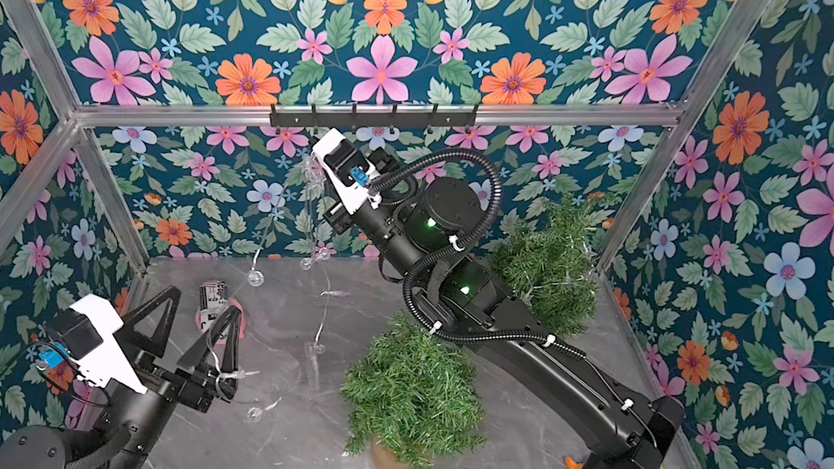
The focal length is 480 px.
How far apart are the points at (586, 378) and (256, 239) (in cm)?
89.9
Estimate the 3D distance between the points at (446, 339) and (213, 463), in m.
0.593
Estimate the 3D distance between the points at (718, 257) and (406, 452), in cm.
68.5
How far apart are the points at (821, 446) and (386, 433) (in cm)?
64.2
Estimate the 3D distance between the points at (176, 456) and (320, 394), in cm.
29.5
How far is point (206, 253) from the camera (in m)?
1.250
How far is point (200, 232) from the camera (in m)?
1.197
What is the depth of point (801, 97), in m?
0.723
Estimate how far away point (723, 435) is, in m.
0.894
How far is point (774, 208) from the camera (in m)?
0.774
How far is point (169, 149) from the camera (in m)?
1.020
